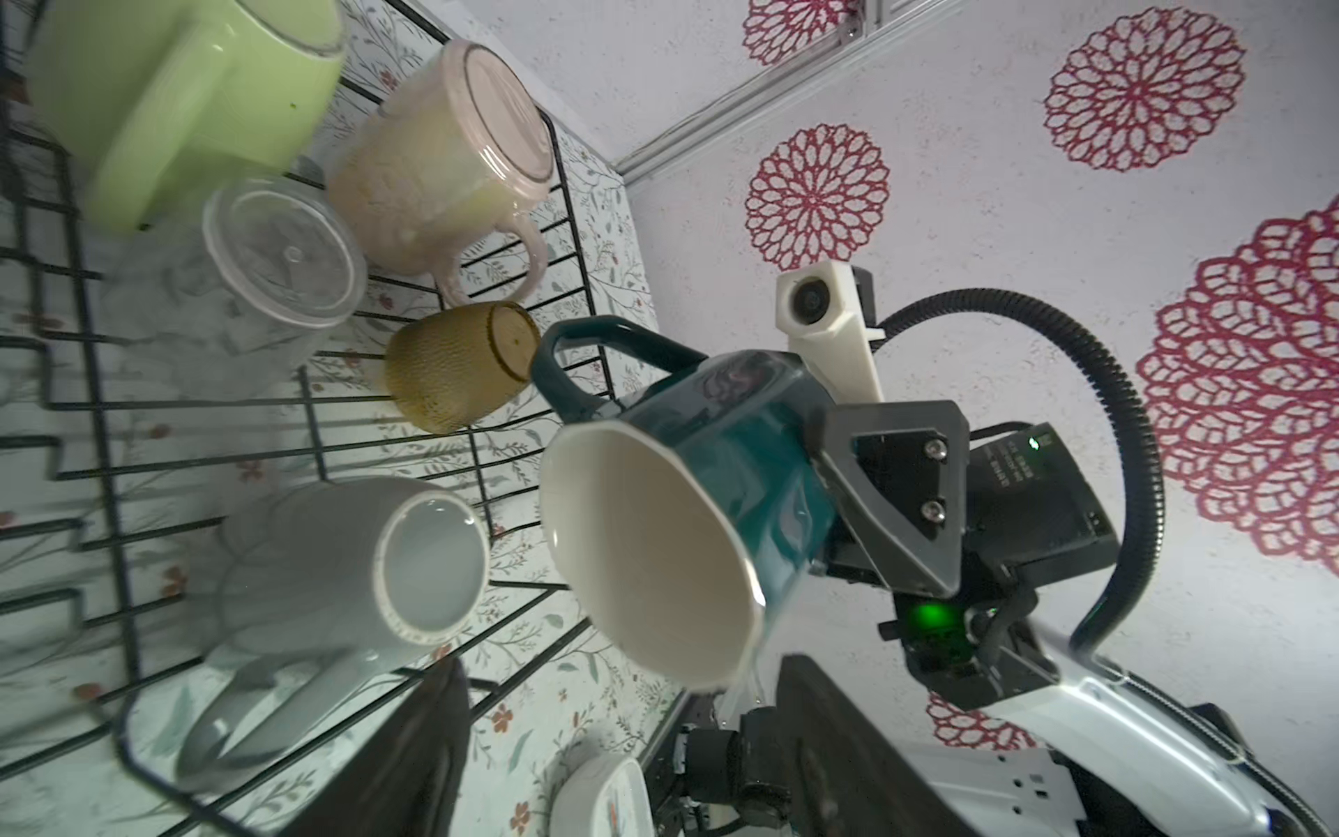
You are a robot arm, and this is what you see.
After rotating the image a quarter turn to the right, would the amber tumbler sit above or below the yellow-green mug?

below

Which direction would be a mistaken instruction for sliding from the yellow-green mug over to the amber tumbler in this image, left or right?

left

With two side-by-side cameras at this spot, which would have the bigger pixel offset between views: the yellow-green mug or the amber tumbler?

the yellow-green mug

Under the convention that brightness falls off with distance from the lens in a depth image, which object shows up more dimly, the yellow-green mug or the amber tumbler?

the amber tumbler

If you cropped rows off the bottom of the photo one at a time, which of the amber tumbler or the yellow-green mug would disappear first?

the amber tumbler

